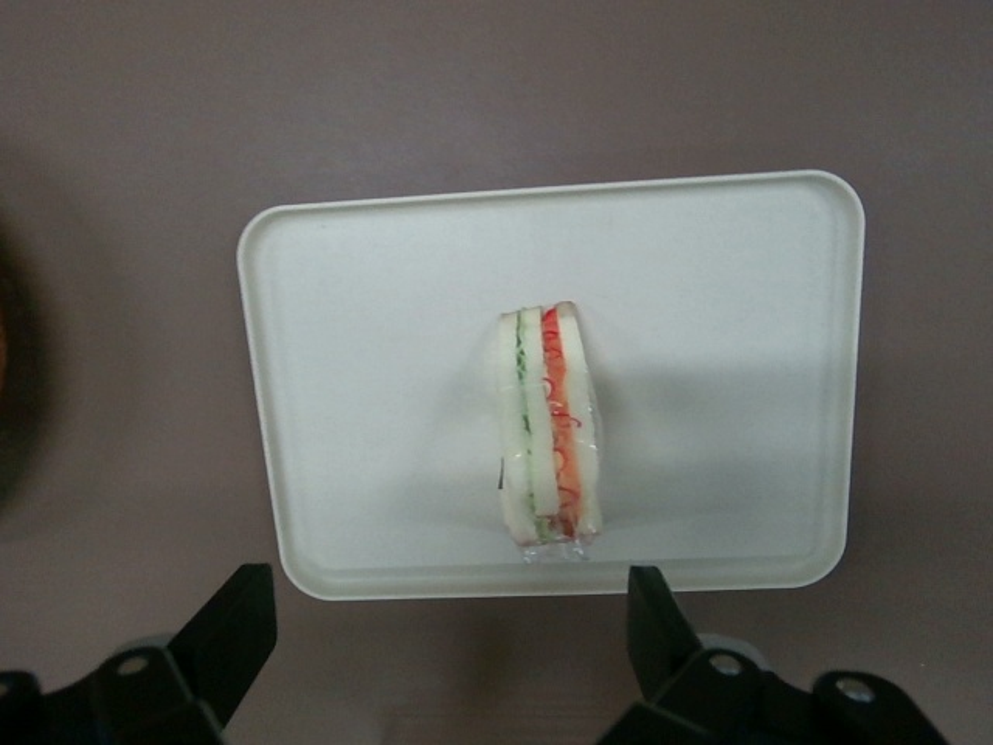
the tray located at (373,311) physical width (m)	0.27
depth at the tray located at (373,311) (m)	0.38
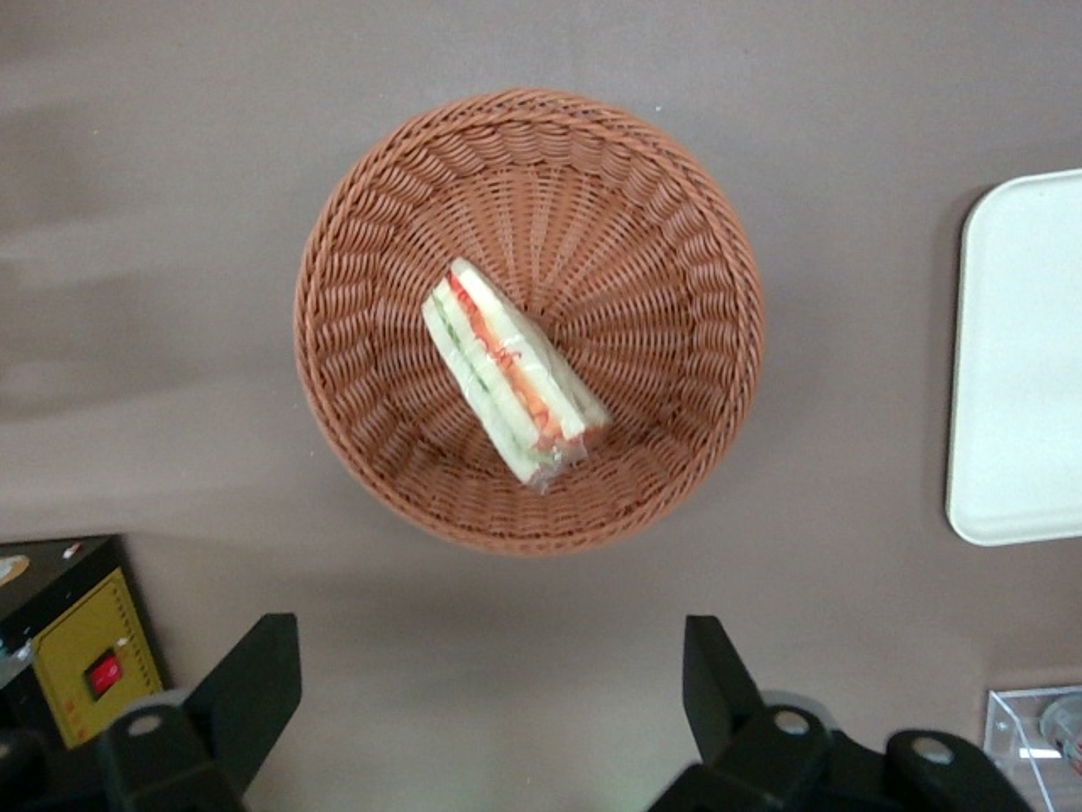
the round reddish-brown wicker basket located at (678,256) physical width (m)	0.29
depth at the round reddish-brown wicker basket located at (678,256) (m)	0.43
